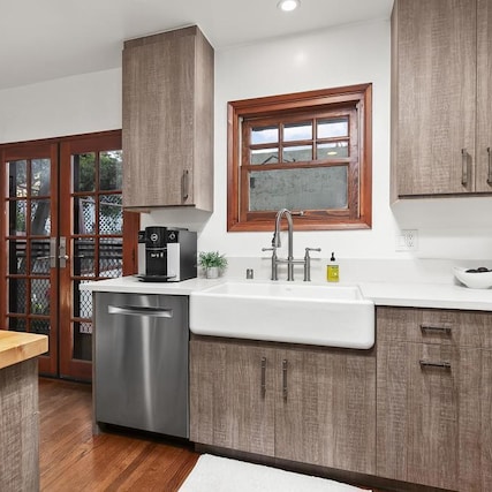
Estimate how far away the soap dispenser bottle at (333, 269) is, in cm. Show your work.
Edges: (333, 252), (333, 282)
Physical span ≈ 18.8 cm
Span in pixels = 282 - 252 = 30 px
Focal length ≈ 370 px
Depth = focal length × physical span / span in pixels = 370 × 18.8 / 30 = 231.9 cm
